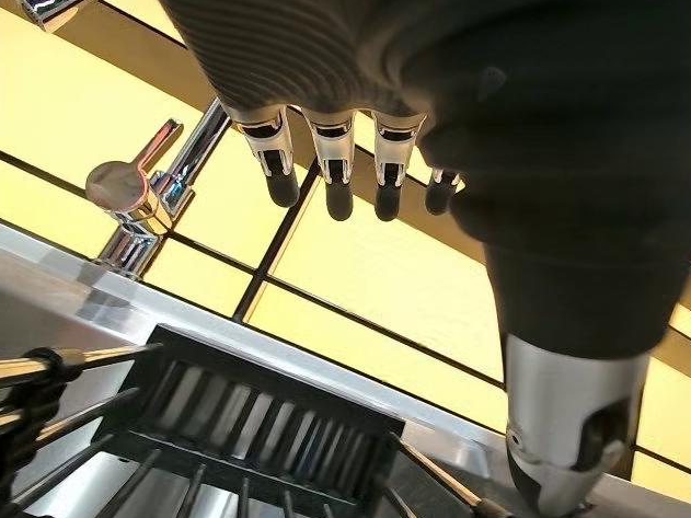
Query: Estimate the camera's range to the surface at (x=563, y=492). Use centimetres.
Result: 7.8
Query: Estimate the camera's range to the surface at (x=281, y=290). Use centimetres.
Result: 111.5
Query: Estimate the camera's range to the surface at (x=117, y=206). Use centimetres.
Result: 41.6
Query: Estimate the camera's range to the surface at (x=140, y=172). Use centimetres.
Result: 42.3
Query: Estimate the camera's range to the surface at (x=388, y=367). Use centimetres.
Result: 116.9
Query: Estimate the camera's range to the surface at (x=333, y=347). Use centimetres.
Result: 113.3
